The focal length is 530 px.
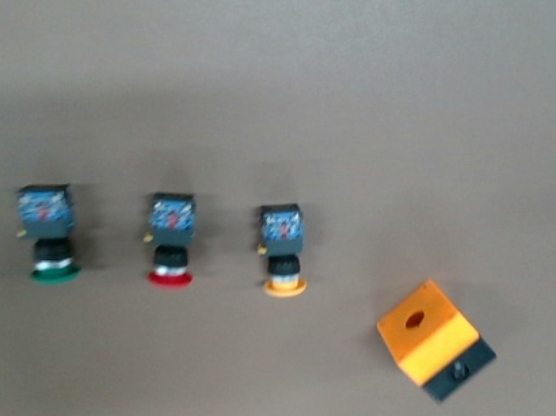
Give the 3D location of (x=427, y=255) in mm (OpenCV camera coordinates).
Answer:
(146, 46, 499)

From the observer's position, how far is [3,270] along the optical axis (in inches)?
18.47

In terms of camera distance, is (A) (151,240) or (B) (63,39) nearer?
(B) (63,39)

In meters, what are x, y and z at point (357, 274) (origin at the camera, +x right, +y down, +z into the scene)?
(0.077, 0.064, 0.499)

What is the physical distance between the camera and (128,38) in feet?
1.388

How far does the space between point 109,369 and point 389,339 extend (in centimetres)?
27.2

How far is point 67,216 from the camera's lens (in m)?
0.435

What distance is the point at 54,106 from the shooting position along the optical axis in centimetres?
43.3

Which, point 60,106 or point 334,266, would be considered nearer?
point 60,106

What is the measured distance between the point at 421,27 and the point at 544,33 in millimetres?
110

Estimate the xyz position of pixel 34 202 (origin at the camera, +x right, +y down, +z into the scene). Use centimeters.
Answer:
(-19.0, -0.3, 42.6)

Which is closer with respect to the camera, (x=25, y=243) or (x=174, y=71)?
(x=174, y=71)

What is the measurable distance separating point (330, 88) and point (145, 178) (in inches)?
6.79

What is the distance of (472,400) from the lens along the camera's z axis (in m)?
0.557

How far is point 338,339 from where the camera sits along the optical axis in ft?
1.704

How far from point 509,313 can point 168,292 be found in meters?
0.346

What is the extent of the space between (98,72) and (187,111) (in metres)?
0.073

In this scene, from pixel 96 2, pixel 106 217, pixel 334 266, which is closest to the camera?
pixel 96 2

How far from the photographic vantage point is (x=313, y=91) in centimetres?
44.6

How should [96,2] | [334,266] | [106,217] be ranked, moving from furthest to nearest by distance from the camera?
[334,266], [106,217], [96,2]

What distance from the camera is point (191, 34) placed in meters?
0.425

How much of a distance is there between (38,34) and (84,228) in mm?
156

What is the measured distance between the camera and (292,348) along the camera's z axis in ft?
1.701
